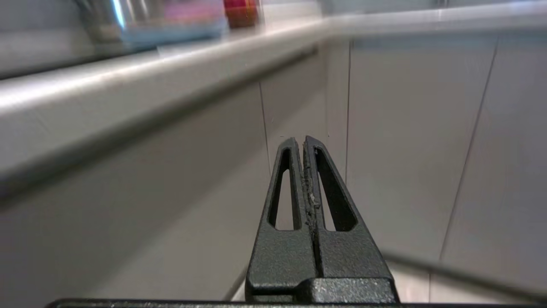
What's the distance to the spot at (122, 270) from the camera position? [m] approx. 0.30 meters
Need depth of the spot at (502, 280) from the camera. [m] approx. 0.84 meters
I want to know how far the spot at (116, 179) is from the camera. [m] approx. 0.28 meters
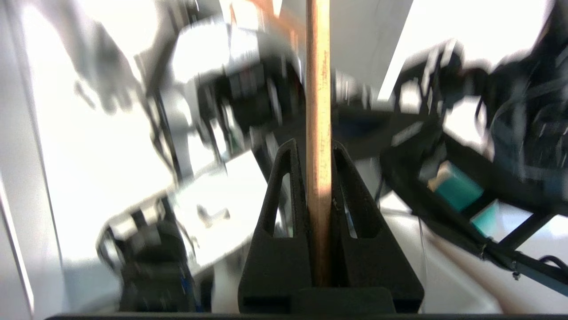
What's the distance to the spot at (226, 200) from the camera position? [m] approx. 0.51 meters
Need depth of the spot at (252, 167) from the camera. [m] approx. 0.50 meters
